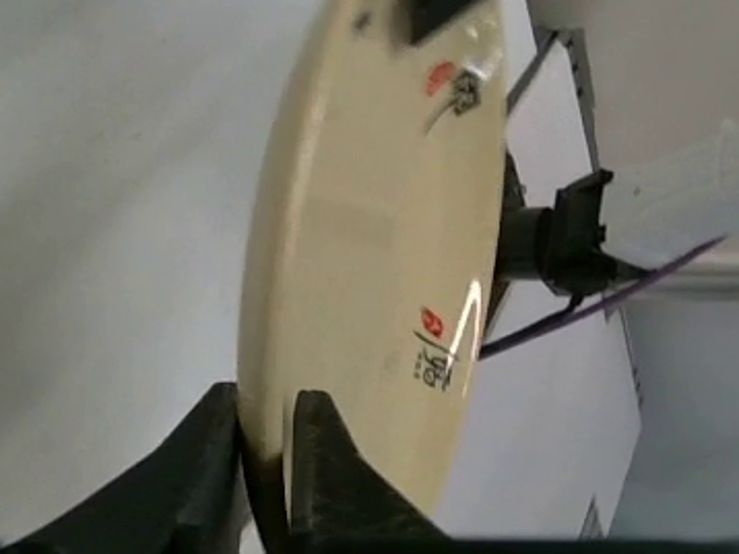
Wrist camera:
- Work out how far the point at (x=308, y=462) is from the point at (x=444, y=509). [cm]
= 59.9
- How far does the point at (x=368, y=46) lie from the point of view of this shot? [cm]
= 16.8
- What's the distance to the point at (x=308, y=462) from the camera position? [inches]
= 4.0
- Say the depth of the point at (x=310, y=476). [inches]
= 3.8
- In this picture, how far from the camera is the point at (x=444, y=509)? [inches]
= 26.5
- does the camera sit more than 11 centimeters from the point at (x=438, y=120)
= yes
